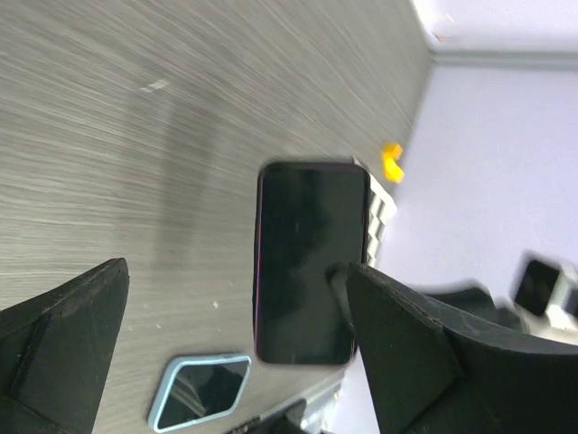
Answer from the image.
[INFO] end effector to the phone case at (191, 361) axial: 6.4 cm
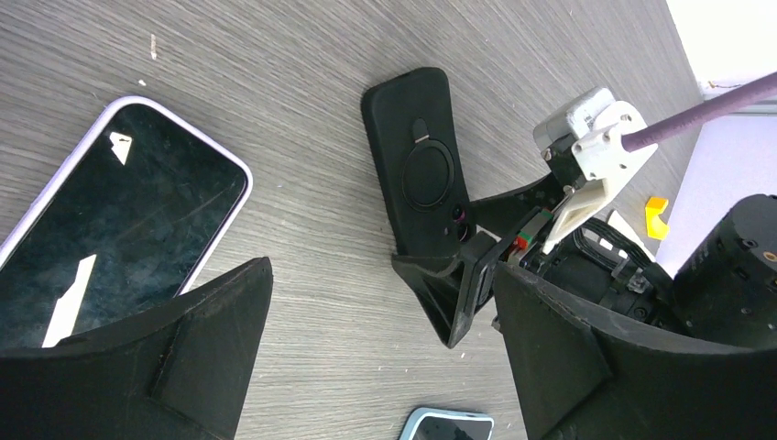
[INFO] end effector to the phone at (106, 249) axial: 2.6 cm
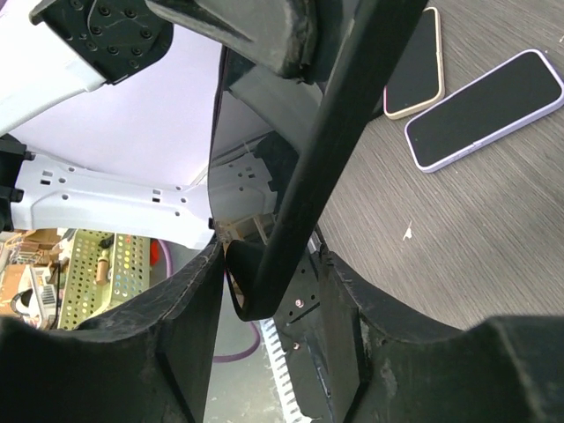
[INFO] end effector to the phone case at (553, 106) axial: 21.9 cm
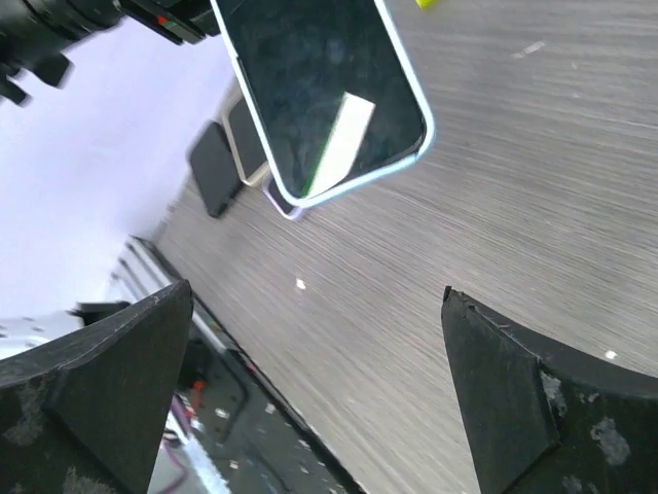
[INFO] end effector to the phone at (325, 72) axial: 10.9 cm
